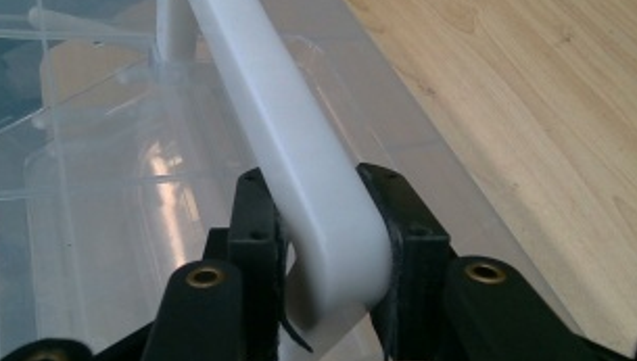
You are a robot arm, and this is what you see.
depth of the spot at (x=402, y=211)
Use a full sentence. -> The image puts the spot at (x=402, y=211) at a depth of 8.4cm.
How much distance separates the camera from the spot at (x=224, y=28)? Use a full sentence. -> Looking through the camera, the spot at (x=224, y=28) is about 10.9cm away.
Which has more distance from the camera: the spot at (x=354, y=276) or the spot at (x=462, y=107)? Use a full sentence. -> Between the spot at (x=462, y=107) and the spot at (x=354, y=276), the one lying at greater depth is the spot at (x=462, y=107).
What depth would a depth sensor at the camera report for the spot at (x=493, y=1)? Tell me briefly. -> The camera is separated from the spot at (x=493, y=1) by 40.8cm.
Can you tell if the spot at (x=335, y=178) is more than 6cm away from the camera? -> Yes
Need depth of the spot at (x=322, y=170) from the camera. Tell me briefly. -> Measured from the camera, the spot at (x=322, y=170) is 8.6cm away.
